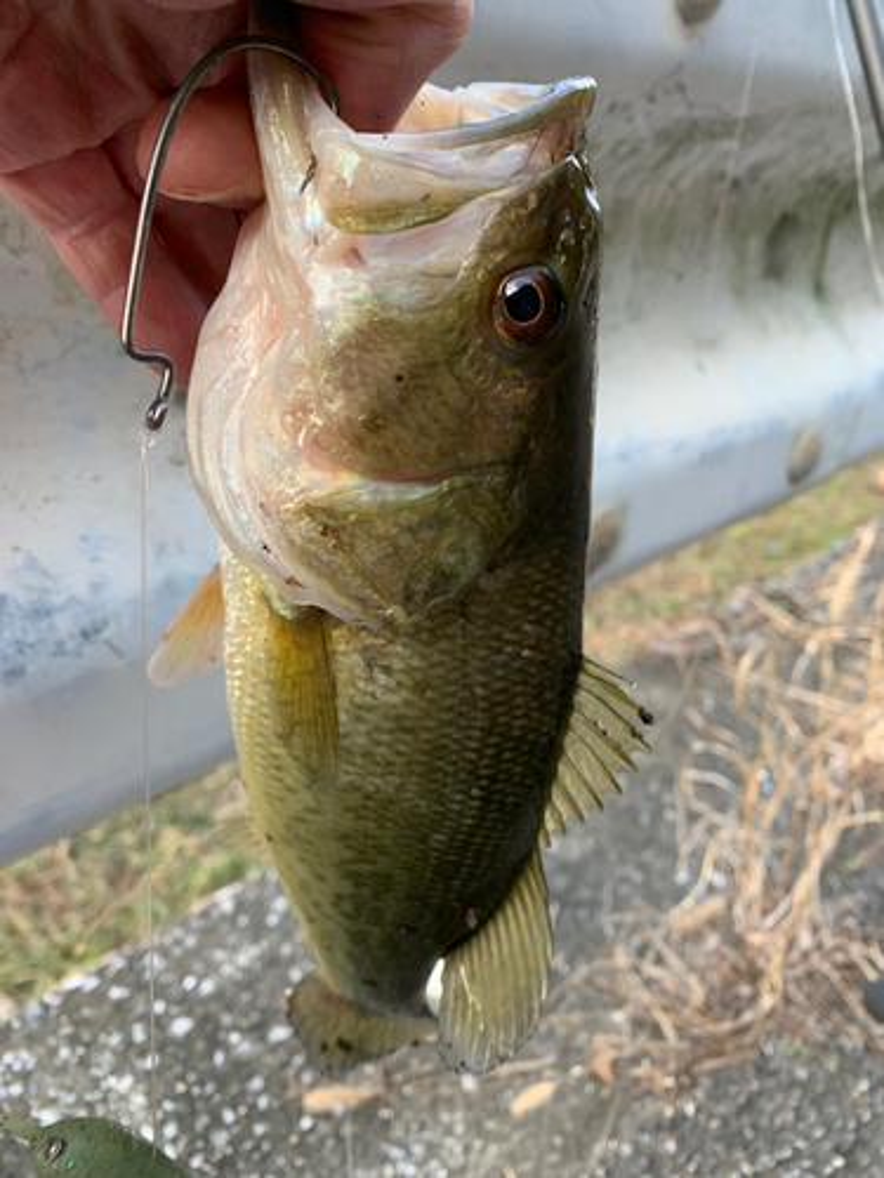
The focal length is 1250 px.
is the wire hook thinner than 1.1 cm across
no

How long do you think the wire hook is (cm)? Round it.
It comes to about 6 cm.

What's the depth of the wire hook in this frame (cm)? Round it.
Maybe 17 cm.

